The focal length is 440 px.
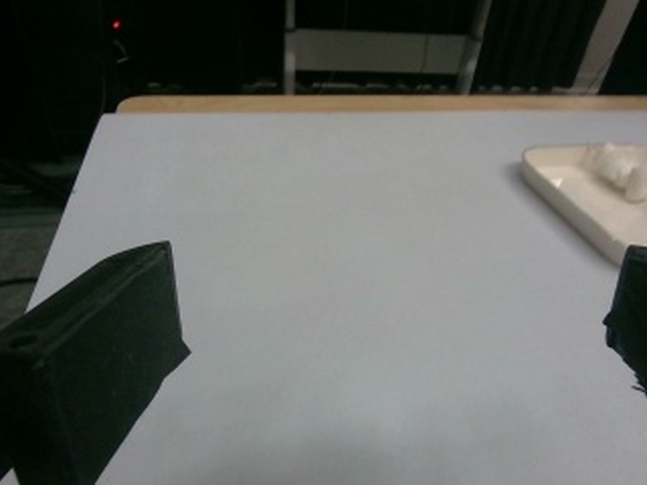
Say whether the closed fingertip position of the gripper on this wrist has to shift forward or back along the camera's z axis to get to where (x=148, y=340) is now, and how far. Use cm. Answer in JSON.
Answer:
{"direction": "back", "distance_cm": 3.3}

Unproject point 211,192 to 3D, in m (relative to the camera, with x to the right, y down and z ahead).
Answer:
(-0.076, -0.034, 0.304)

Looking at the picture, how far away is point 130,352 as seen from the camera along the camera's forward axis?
73mm

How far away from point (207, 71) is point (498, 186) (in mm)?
1579

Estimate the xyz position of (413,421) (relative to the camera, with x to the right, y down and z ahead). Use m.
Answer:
(0.038, 0.075, 0.181)

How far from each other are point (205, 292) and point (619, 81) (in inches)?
62.83

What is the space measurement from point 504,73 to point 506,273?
2.191 metres

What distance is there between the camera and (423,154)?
0.372 metres

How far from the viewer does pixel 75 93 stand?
127.2 centimetres

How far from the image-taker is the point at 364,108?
0.492 meters

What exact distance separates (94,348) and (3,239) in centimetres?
136.0

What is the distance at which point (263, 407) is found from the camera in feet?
0.599

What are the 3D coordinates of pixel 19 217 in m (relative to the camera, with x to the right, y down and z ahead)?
(-0.833, -0.070, 1.246)

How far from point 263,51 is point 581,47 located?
62.03 inches

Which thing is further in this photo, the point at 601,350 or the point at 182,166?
the point at 182,166

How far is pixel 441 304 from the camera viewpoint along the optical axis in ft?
0.768

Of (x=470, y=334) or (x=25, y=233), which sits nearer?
(x=470, y=334)

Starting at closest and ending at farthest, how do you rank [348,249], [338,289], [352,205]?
1. [338,289]
2. [348,249]
3. [352,205]

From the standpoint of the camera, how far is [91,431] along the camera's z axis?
0.208ft

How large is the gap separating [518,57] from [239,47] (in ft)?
4.419

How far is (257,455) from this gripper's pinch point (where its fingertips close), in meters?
0.102

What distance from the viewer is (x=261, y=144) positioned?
36.6cm

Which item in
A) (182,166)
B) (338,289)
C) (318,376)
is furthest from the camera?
(182,166)

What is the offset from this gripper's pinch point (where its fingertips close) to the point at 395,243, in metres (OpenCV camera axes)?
(0.028, -0.006, 0.161)

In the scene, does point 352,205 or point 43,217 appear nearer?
point 352,205

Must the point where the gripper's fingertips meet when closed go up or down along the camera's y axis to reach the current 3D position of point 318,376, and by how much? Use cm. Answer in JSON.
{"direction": "down", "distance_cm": 5.3}

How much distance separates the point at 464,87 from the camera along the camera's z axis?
171.8cm
